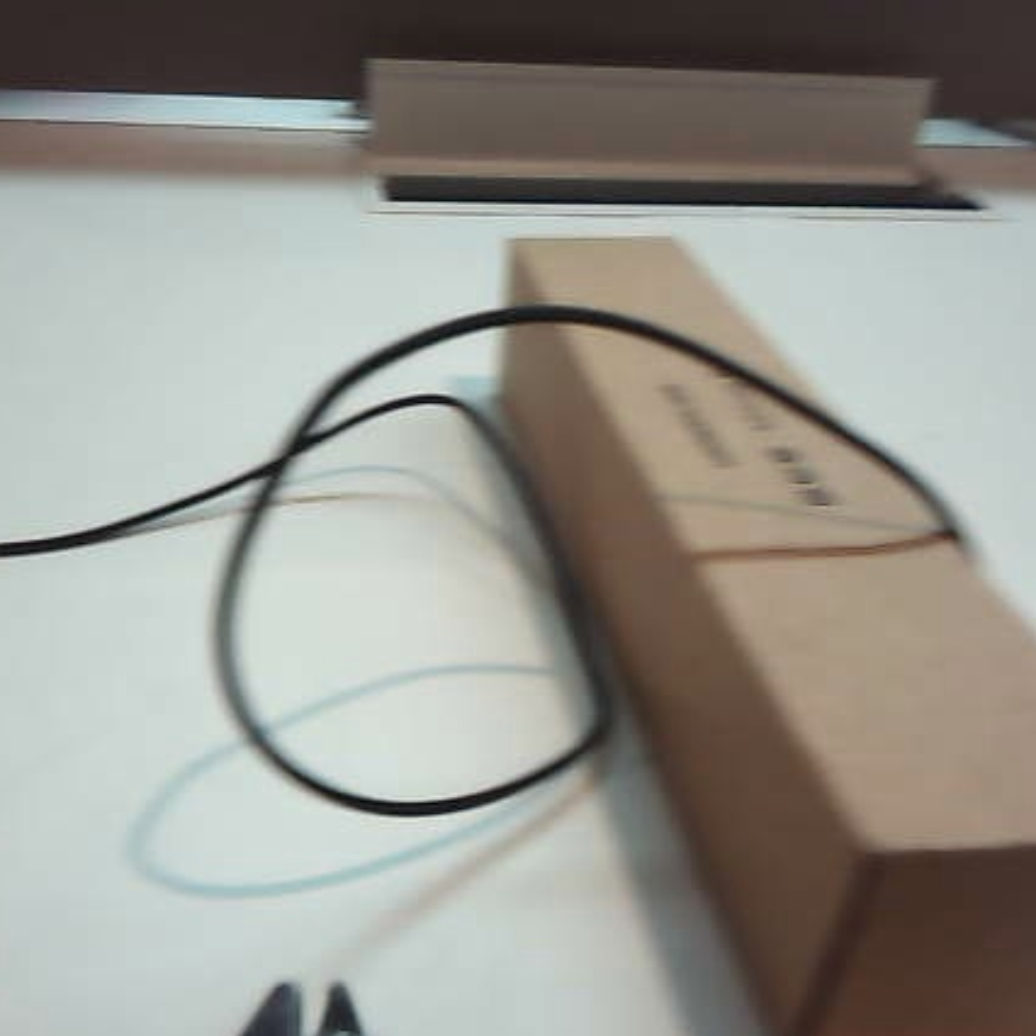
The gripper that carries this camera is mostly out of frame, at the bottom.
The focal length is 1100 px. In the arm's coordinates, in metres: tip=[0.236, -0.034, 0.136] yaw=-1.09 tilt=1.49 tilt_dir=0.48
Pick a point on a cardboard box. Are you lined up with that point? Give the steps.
Cardboard box: at (937, 845)
Where the gripper would land if lowered vertically: below the image
Offset right in the image ~ 0.098 m
Offset up in the image ~ 0.074 m
Image right, in the arm's axes = (cos(yaw), sin(yaw)) = (cos(-1.09), sin(-1.09)) = (0.462, -0.887)
Image up, in the arm's axes = (-sin(yaw), cos(yaw)) = (0.887, 0.462)
Move = offset right * image right + offset up * image up = 0.098 * (0.462, -0.887) + 0.074 * (0.887, 0.462) = (0.111, -0.053) m
New position = tip + move = (0.236, -0.034) + (0.111, -0.053) = (0.347, -0.087) m
Distance to move = sqrt(0.111**2 + (-0.053)**2) = 0.123 m
Lined up (within 0.02 m)? 0.123 >= 0.02, so no
